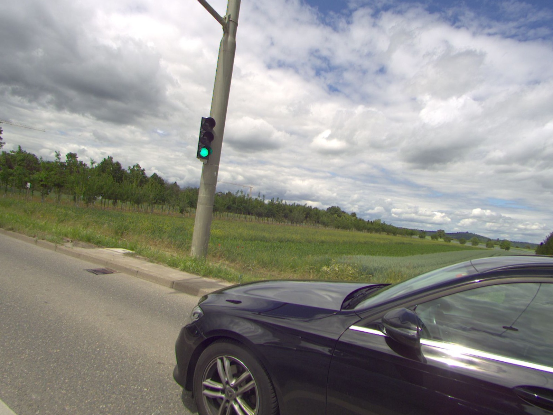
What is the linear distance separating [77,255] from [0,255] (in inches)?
53.5

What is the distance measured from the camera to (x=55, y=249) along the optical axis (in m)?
8.12

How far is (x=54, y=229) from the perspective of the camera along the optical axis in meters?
10.2

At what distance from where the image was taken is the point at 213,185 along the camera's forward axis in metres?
7.54

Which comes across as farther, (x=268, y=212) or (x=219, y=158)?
(x=268, y=212)

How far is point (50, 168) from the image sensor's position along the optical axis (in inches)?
1558

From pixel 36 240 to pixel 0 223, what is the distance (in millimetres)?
2594

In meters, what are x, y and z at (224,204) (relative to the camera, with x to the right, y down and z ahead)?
(-9.46, -0.54, 62.28)

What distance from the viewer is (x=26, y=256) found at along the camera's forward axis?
723 centimetres

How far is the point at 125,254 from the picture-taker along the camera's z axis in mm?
8281

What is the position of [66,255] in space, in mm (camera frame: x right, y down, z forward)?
(-4803, 1055, 7785)

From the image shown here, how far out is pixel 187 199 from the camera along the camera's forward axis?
55.8 meters

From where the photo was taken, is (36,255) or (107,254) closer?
(36,255)

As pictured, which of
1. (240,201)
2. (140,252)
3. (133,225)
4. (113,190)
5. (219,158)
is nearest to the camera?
(219,158)

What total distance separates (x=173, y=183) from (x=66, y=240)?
52978 millimetres

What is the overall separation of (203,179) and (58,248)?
3850 mm

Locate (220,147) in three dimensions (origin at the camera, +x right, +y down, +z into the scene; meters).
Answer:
(-1.23, -1.27, 7.57)

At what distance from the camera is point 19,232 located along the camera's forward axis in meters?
9.40

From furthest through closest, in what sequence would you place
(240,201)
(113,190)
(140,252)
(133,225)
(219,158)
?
(240,201), (113,190), (133,225), (140,252), (219,158)

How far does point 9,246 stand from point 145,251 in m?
3.03

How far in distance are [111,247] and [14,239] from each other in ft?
8.67

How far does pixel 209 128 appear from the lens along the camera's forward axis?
733 centimetres
